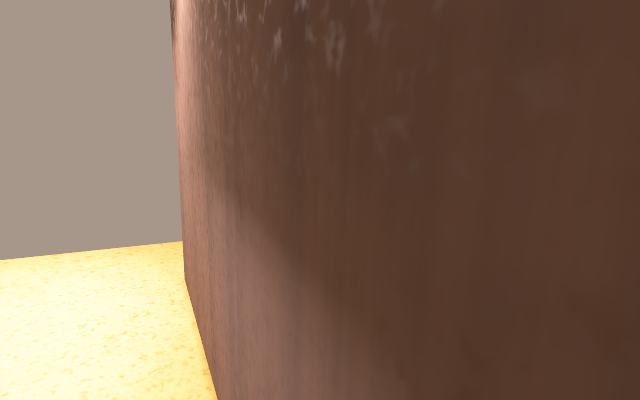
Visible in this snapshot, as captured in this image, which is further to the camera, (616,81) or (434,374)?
(434,374)

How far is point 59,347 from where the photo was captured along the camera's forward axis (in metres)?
2.381

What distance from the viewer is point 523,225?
308 millimetres

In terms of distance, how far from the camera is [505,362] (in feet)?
1.092

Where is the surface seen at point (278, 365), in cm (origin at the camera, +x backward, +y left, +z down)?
(-95.3, 10.2, 40.6)

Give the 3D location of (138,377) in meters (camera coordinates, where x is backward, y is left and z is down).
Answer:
(-2.136, 0.998, 0.976)

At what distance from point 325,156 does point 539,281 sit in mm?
392

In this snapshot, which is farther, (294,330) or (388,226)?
(294,330)

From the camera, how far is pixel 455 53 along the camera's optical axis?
36.1cm

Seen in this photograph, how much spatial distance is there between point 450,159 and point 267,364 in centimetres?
86.9

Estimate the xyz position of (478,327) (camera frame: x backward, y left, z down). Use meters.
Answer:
(-0.358, -0.146, 0.117)

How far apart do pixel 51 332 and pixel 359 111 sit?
9.436ft

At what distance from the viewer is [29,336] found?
2.485m

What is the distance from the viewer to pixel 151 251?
401.3cm

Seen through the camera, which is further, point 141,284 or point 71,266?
point 71,266

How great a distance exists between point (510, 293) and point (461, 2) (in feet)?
0.851

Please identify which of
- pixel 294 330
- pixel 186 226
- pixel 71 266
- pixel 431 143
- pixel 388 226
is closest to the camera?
pixel 431 143

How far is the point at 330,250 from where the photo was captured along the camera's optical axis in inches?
25.09

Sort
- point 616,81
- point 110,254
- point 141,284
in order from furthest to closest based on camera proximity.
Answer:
1. point 110,254
2. point 141,284
3. point 616,81

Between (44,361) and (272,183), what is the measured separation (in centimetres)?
222.8

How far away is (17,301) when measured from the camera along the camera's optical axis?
2921 millimetres

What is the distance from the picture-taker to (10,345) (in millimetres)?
2387

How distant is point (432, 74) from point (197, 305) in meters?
2.497
